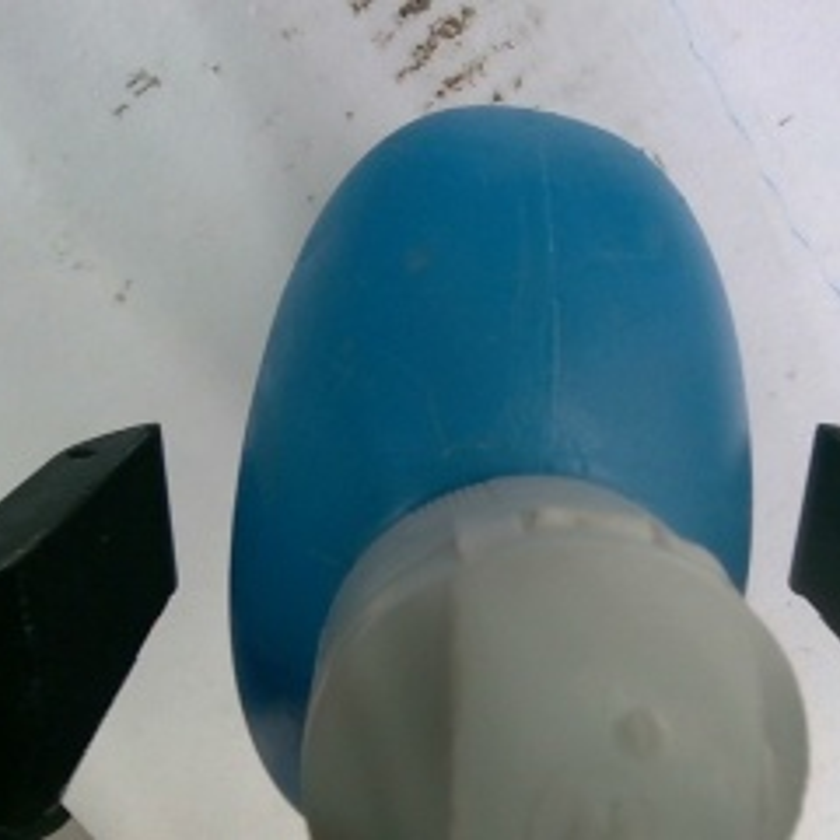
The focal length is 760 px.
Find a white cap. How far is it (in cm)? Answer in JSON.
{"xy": [554, 698], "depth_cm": 3.6}
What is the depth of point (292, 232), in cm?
22.3
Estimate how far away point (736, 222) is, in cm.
22.8
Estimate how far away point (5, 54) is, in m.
0.210
